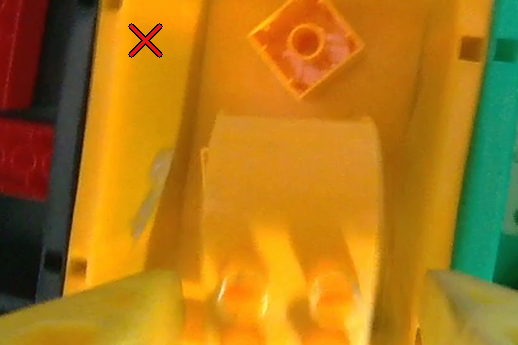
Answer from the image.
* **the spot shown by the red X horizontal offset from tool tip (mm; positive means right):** -54
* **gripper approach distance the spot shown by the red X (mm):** 96
